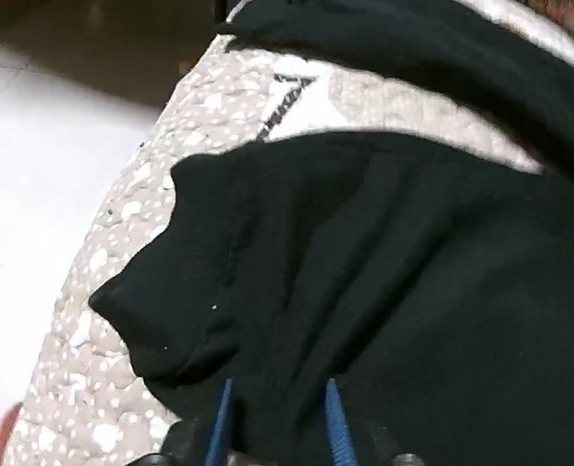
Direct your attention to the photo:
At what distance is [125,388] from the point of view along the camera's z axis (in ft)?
0.453

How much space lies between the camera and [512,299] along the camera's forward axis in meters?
0.161

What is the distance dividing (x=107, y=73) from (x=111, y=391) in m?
0.686

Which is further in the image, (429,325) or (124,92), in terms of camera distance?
(124,92)

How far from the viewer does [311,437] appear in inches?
4.86

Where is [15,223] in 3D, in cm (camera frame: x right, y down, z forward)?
(-39.2, -2.5, 49.5)

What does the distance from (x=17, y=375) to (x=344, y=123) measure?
0.476 metres

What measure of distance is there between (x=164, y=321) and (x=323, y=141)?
0.100m

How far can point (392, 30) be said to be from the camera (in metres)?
0.216

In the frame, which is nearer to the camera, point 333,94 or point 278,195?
point 278,195

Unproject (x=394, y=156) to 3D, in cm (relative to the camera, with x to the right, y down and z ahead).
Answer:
(4.8, -3.5, 17.7)

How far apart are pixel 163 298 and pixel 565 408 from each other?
0.583 feet

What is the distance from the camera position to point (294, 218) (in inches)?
6.14

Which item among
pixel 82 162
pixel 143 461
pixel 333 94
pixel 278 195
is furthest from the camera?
pixel 82 162

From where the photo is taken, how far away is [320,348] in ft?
0.446

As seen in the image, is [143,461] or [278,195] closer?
[143,461]

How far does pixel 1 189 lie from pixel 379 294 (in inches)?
23.96

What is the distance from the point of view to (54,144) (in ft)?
1.869

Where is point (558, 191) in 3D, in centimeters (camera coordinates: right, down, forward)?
(16.0, -2.9, 20.1)

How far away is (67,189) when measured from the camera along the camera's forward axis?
53.7 centimetres

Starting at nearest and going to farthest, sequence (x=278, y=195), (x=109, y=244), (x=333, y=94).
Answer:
(x=278, y=195) → (x=109, y=244) → (x=333, y=94)

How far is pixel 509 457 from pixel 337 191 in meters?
0.130

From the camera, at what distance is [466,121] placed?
0.722 feet
